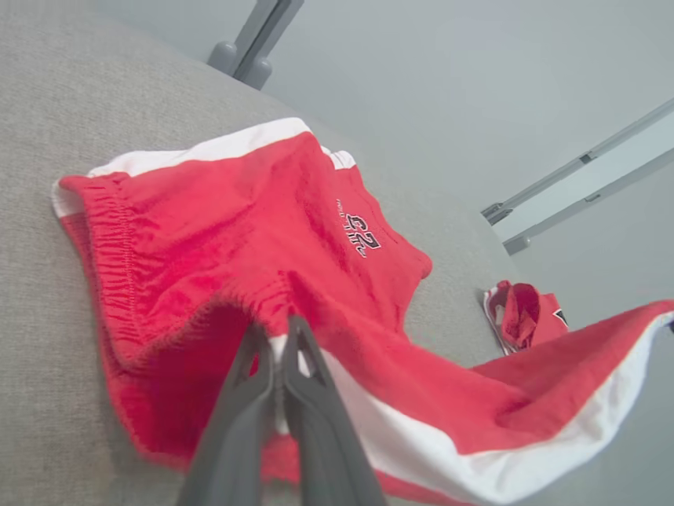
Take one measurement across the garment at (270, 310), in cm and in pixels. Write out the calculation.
True span ≈ 25.5 cm
Endpoints: (55, 207), (584, 461)
Apparent span = √((584 − 55)² + (461 − 207)²) = 587 px
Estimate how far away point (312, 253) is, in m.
0.263
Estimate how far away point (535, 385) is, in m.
0.192
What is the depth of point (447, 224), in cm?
49.0
